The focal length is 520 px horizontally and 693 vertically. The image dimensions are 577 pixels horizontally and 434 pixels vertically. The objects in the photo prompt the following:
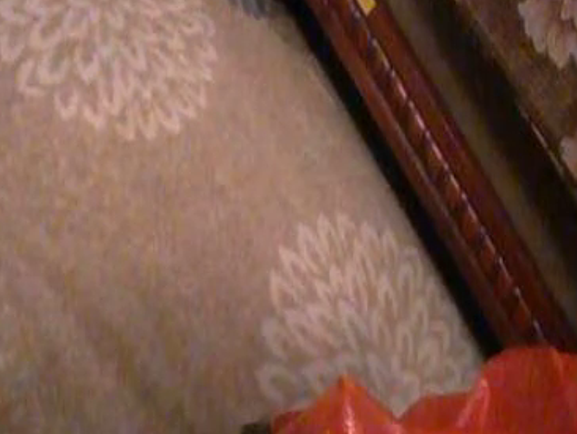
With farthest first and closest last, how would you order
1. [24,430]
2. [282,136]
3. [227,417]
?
[282,136] > [227,417] > [24,430]

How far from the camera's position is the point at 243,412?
53.7 cm

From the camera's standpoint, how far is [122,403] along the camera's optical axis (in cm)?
46.2

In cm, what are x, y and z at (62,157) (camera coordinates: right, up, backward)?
(-23.5, 4.7, -51.8)

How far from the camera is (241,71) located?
74.6 centimetres

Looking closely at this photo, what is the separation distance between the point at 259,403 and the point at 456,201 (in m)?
0.36

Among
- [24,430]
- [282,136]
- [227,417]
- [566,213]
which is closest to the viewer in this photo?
[24,430]

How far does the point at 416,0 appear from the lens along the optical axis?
2.286 ft

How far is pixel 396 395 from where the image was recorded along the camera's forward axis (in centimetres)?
69.2

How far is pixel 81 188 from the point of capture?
518 millimetres

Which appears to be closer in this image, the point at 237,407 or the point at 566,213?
the point at 237,407

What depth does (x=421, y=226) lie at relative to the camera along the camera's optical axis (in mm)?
871

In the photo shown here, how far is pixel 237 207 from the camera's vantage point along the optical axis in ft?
2.11

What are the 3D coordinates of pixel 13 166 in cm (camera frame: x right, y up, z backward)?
(-26.7, 3.7, -48.1)

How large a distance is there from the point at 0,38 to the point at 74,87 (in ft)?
0.26

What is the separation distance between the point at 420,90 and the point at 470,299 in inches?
12.22

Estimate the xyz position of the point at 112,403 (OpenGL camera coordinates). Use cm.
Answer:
(-16.3, -12.9, -45.6)

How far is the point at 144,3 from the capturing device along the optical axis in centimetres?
67.7

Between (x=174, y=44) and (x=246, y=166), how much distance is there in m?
0.15

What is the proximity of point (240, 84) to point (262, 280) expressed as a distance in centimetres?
22.9

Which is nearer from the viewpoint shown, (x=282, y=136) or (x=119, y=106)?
(x=119, y=106)

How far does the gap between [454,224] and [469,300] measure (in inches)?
7.27

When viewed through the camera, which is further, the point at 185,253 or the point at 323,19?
the point at 323,19
